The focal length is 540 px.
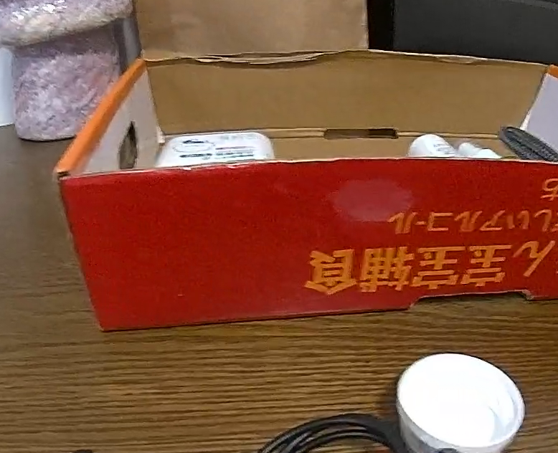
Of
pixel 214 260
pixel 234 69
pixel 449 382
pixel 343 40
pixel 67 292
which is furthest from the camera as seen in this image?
pixel 343 40

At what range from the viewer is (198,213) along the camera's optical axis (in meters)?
0.188

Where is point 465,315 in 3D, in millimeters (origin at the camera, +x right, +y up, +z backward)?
(81, -36, -221)

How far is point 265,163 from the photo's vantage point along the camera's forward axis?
181 millimetres

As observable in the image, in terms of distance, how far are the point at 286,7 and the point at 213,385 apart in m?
0.360

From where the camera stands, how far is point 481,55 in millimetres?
426

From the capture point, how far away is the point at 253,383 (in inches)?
7.39

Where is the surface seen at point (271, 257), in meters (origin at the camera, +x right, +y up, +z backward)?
(-0.003, -0.012, -0.201)

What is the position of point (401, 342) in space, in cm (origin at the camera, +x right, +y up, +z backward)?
(4.9, -4.5, -20.5)

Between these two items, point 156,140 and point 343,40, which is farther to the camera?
point 343,40

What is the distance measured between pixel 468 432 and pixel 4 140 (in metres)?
0.483

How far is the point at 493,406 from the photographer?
15.1 centimetres

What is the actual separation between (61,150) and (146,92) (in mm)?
106

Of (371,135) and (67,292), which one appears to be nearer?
(67,292)

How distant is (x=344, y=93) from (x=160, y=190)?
258mm

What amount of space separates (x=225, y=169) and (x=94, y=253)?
0.059 metres

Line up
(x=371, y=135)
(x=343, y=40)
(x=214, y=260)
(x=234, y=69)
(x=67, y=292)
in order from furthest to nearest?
(x=343, y=40), (x=371, y=135), (x=234, y=69), (x=67, y=292), (x=214, y=260)

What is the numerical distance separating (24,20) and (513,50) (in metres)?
0.407

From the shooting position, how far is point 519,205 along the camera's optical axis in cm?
19.9

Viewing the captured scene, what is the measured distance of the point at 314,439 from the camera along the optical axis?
157mm

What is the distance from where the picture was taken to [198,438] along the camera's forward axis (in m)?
0.165

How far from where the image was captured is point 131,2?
444mm
